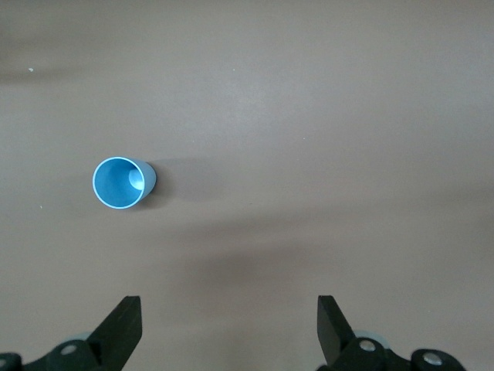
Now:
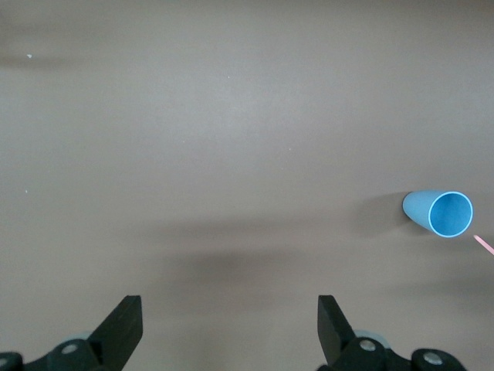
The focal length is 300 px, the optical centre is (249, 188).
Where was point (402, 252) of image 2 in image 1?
[433, 236]
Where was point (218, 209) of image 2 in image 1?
[235, 208]
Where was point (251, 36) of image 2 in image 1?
[253, 25]
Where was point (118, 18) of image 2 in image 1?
[115, 21]
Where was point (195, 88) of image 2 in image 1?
[200, 85]
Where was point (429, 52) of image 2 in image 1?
[445, 19]
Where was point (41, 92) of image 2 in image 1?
[45, 105]
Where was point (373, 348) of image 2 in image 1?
on the gripper
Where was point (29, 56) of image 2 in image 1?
[31, 69]
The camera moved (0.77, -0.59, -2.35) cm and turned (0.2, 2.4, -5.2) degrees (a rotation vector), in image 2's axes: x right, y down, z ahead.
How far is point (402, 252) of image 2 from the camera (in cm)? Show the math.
Same point in image 1: (433, 236)
Lens distortion: small
With the camera's turn undone = (433, 236) rotated by (-0.2, -2.4, 5.2) degrees = (411, 251)
Disparity in x = 411 - 402 = 9 px, too small to triangulate
Estimated depth ≈ 62.9 cm
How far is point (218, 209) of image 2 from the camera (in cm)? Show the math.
Same point in image 1: (235, 208)
Lens distortion: small
With the camera's turn undone = (235, 208) rotated by (-0.2, -2.4, 5.2) degrees = (221, 207)
Disparity in x = 221 - 218 = 3 px, too small to triangulate
Estimated depth ≈ 59.5 cm
